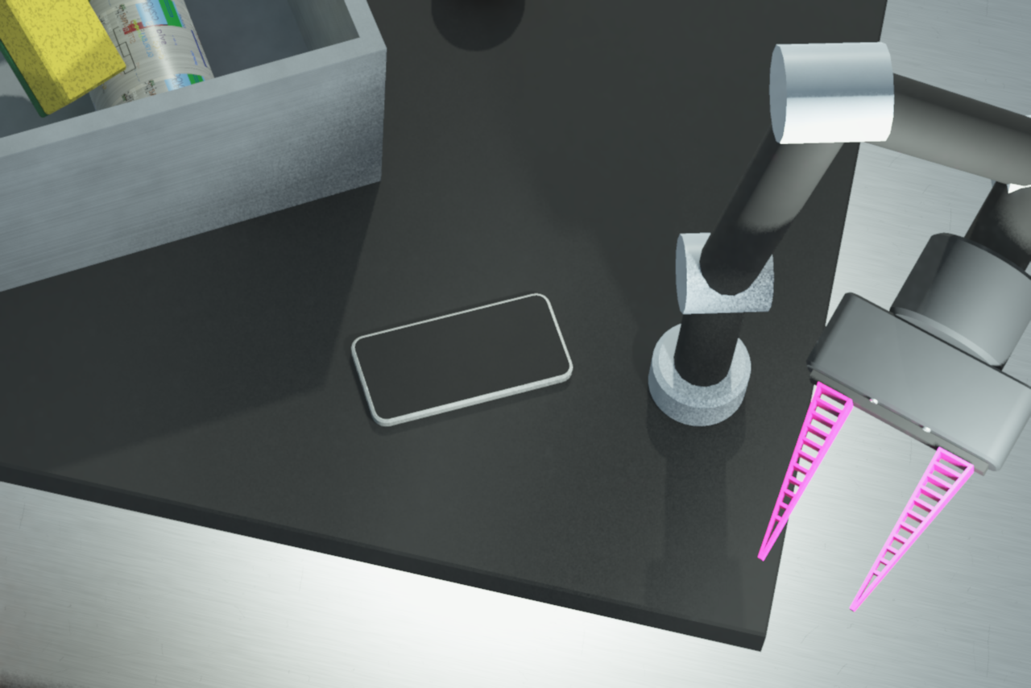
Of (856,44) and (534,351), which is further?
(534,351)

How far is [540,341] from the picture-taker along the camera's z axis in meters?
2.111

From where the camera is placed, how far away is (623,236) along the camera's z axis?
2165mm

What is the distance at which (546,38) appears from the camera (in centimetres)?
224.2

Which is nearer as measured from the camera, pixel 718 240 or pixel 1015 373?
pixel 718 240

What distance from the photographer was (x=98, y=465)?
2.054 meters

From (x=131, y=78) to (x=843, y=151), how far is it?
0.520 meters

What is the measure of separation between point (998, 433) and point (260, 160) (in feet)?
2.035

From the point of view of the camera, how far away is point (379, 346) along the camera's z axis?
2.101 m

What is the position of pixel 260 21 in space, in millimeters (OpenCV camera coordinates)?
(-188, -238, 2230)

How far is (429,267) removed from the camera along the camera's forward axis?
2.143 meters

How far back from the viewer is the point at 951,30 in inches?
124.58

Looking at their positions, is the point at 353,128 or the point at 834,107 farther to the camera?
the point at 353,128

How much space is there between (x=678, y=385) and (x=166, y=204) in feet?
1.233

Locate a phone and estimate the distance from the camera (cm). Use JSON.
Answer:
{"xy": [461, 359], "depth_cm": 210.0}

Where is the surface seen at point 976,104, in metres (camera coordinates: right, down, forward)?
(0.254, -0.132, 1.667)

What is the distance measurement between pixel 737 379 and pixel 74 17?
514mm

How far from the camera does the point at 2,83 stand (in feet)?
7.186
